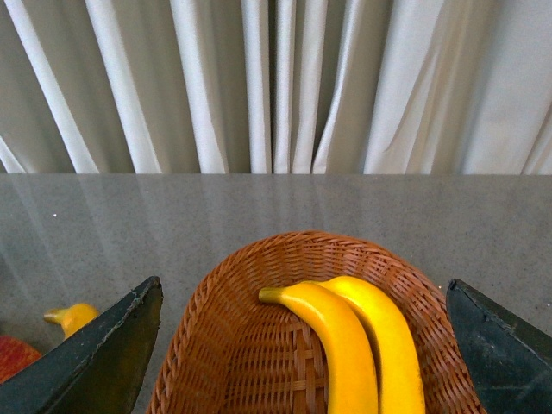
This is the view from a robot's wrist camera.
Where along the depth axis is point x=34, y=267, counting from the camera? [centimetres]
Maybe 45.1 centimetres.
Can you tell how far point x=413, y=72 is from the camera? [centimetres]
I'd say 51.0 centimetres.
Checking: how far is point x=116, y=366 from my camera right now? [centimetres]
Depth: 7.5 centimetres.
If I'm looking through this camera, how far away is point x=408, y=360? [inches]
10.8 inches.
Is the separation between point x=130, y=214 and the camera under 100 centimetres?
Yes.
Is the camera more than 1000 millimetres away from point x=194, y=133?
No.
